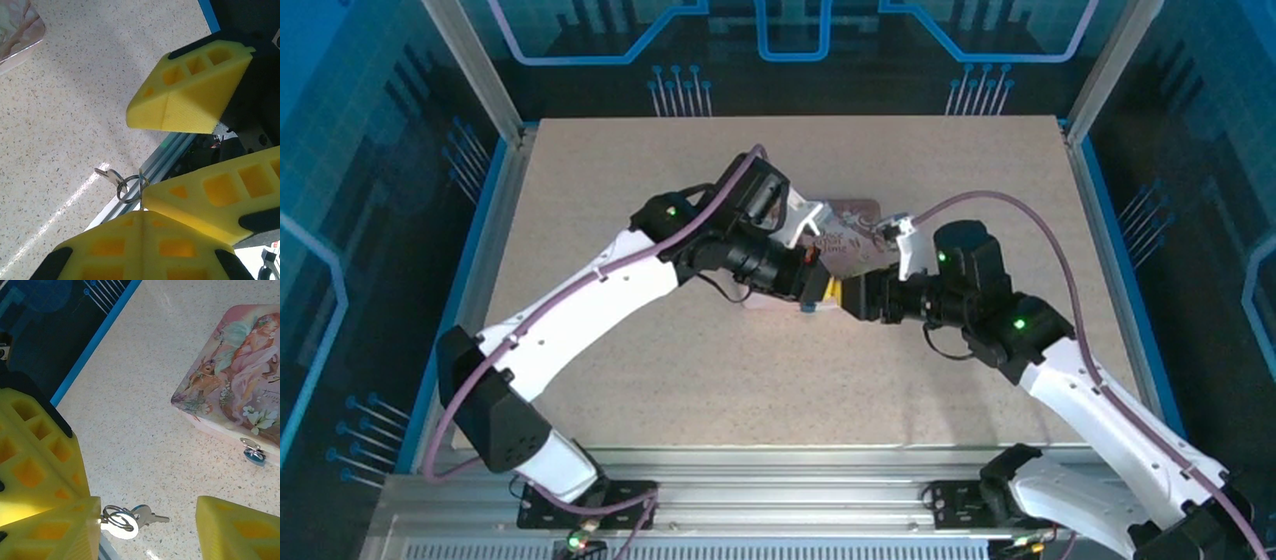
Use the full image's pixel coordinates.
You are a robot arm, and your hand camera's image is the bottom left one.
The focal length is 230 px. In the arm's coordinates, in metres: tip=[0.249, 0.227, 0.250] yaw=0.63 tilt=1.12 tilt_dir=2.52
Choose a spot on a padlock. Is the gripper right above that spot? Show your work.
Padlock: pixel (253, 454)
Spot straight below the gripper: (260, 544)
Offset right in the picture ~ 0.023 m (measured parallel to the ground, though from here the point appears left of the landing spot)
Offset up in the picture ~ 0.089 m
Picture right, in the arm's axes = (cos(yaw), sin(yaw)) = (cos(0.63), sin(0.63)) = (0.808, 0.589)
Picture up, in the arm's axes = (-sin(yaw), cos(yaw)) = (-0.589, 0.808)
Move = offset right * picture right + offset up * picture up = 0.023 * (0.808, 0.589) + 0.089 * (-0.589, 0.808) = (-0.034, 0.085) m
New position = tip + move = (0.249, 0.227) + (-0.034, 0.085) = (0.215, 0.312) m
Length of the move = sqrt((-0.034)**2 + 0.085**2) = 0.092 m
Lined up (within 0.02 m)? 0.092 >= 0.02, so no
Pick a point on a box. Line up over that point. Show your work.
Box: pixel (273, 379)
Spot straight below the gripper: (260, 544)
Offset right in the picture ~ 0.068 m
Offset up in the picture ~ 0.154 m
Picture right, in the arm's axes = (cos(yaw), sin(yaw)) = (cos(0.63), sin(0.63)) = (0.808, 0.589)
Picture up, in the arm's axes = (-sin(yaw), cos(yaw)) = (-0.589, 0.808)
Move = offset right * picture right + offset up * picture up = 0.068 * (0.808, 0.589) + 0.154 * (-0.589, 0.808) = (-0.036, 0.164) m
New position = tip + move = (0.249, 0.227) + (-0.036, 0.164) = (0.213, 0.391) m
Length of the move = sqrt((-0.036)**2 + 0.164**2) = 0.168 m
Lined up before moving (within 0.02 m)? 0.168 >= 0.02, so no
